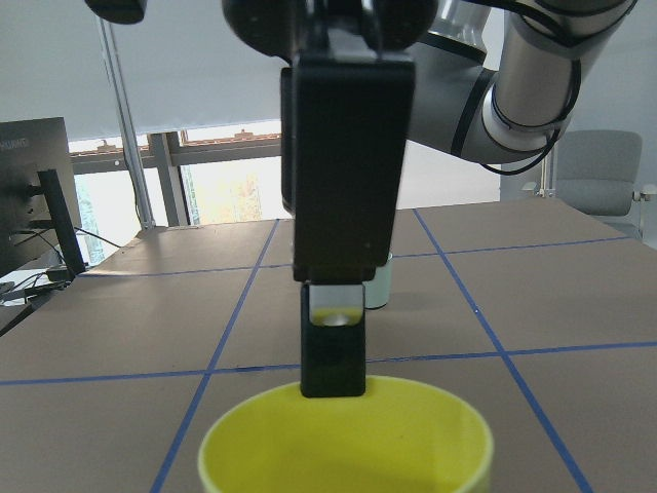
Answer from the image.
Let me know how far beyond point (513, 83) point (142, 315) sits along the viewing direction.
439 mm.
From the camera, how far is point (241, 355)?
689 mm.
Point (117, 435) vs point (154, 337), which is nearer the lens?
Point (117, 435).
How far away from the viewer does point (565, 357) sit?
618 mm.
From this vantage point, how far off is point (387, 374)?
617 mm.
